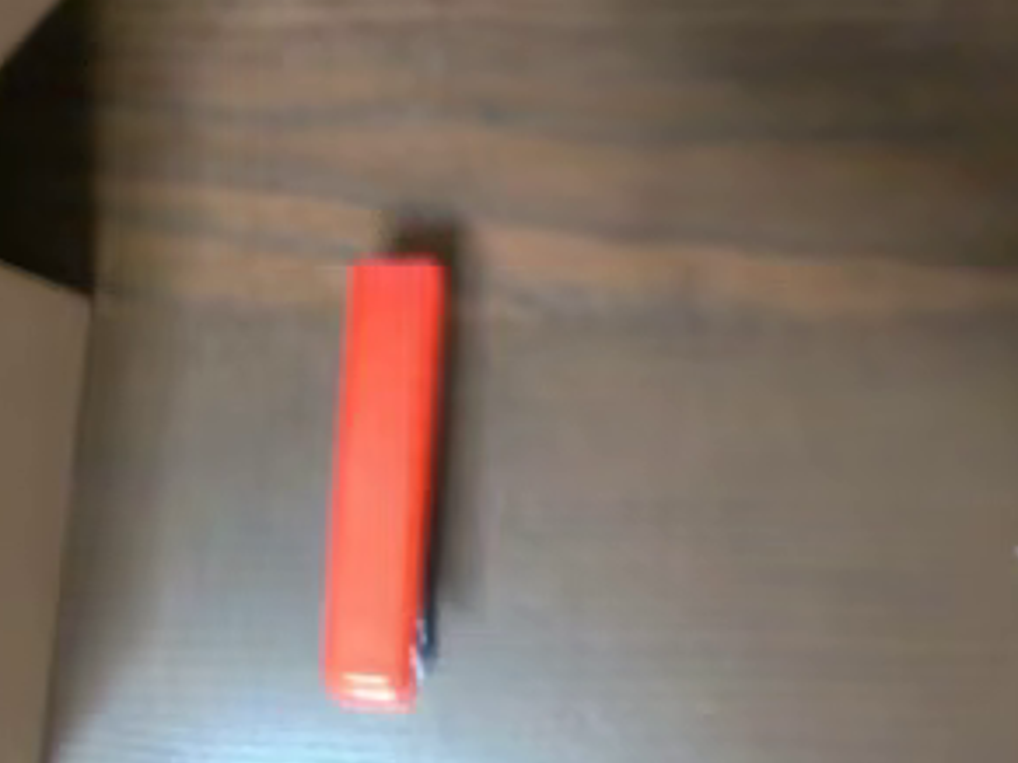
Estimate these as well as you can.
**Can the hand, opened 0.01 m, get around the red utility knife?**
no

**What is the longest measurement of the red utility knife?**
0.104 m

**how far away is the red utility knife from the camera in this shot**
0.265 m

